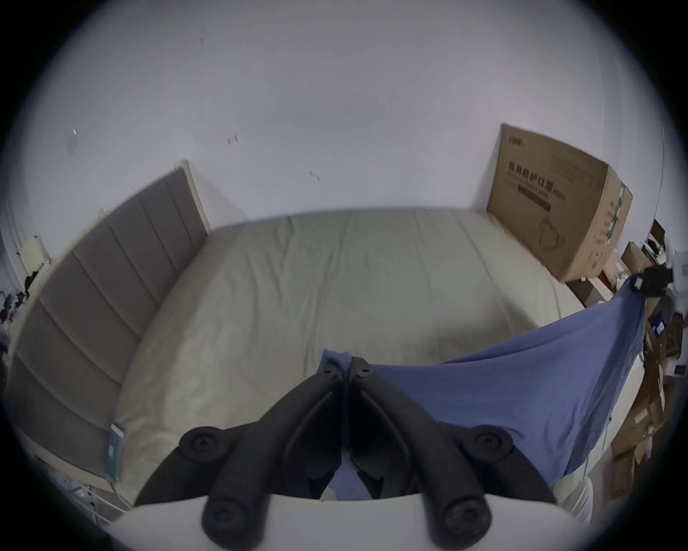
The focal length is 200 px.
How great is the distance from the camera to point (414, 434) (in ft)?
0.161

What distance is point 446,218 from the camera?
2.688ft

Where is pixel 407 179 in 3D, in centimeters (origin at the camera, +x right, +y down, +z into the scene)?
(29.3, -44.6, 84.4)

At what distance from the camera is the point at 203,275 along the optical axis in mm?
611

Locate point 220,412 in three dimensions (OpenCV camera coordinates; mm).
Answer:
(-243, 266, 293)

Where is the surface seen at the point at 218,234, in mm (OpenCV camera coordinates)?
(-597, -201, 837)

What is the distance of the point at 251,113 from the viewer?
59.3 centimetres

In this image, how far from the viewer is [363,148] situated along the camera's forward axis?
74.7 centimetres

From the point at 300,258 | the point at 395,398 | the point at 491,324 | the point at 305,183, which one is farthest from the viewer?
the point at 305,183

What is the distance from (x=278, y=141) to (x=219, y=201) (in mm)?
409

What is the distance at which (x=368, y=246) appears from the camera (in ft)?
2.199

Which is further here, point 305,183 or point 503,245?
point 305,183

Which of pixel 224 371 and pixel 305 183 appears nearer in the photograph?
pixel 224 371

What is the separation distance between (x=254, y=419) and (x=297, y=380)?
116mm

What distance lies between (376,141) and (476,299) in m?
0.712

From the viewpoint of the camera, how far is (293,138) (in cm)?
69.4

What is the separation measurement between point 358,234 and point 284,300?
0.372 meters

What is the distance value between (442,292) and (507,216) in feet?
2.333

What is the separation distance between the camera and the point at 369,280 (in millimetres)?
548

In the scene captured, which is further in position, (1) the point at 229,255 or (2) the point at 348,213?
(2) the point at 348,213

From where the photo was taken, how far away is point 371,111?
63.7cm

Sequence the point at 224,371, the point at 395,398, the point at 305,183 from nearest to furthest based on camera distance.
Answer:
1. the point at 395,398
2. the point at 224,371
3. the point at 305,183

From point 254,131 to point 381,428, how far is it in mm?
959
